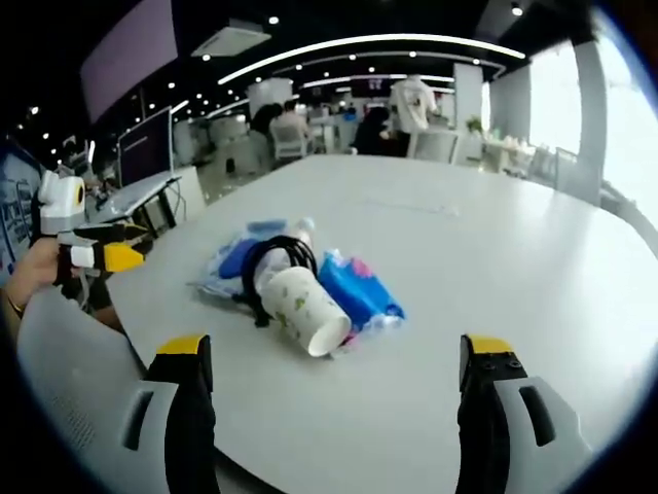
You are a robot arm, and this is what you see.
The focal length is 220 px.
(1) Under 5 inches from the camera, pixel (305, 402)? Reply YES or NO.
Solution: NO
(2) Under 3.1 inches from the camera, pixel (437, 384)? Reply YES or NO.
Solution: NO
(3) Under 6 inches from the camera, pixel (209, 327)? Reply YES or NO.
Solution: NO
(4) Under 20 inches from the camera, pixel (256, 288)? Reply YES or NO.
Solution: YES
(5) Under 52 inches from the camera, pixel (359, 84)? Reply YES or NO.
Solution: NO
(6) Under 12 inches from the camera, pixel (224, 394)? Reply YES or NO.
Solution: YES
